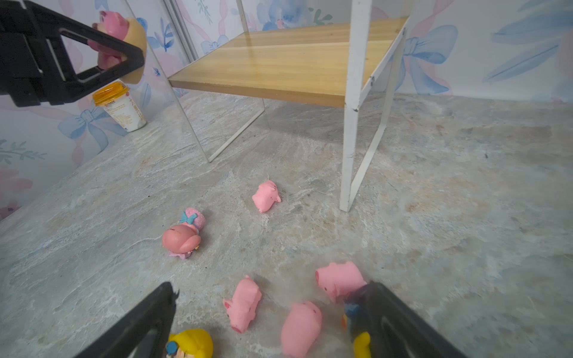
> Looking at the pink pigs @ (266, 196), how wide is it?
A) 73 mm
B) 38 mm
B
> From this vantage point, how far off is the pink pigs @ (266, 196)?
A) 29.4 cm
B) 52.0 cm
A
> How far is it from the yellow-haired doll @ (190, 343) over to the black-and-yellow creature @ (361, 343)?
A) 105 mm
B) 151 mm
B
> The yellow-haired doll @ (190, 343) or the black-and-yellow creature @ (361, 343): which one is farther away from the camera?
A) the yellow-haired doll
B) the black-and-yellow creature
A
